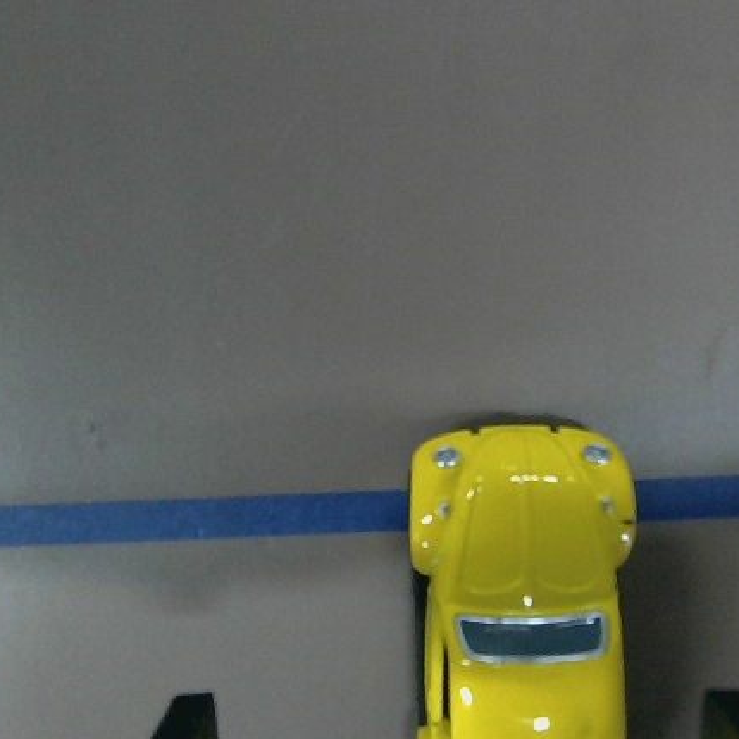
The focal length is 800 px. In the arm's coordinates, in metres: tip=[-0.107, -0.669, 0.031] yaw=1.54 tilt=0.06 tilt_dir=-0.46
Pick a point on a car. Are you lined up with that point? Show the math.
Car: at (524, 509)
Going straight down, the gripper lands at: (462, 702)
Offset right in the picture ≈ 0.013 m
Offset up in the picture ≈ 0.037 m
Picture right, in the arm's axes = (cos(yaw), sin(yaw)) = (cos(1.54), sin(1.54)) = (0.031, 1.000)
Picture up, in the arm's axes = (-sin(yaw), cos(yaw)) = (-1.000, 0.031)
Move = offset right × picture right + offset up × picture up = 0.013 × (0.031, 1.000) + 0.037 × (-1.000, 0.031) = (-0.037, 0.014) m
Target = tip + move = (-0.107, -0.669) + (-0.037, 0.014) = (-0.144, -0.655) m
Distance to move = √((-0.037)² + 0.014²) = 0.040 m
Lined up (within 0.02 m)? 0.040 ≥ 0.02, so no
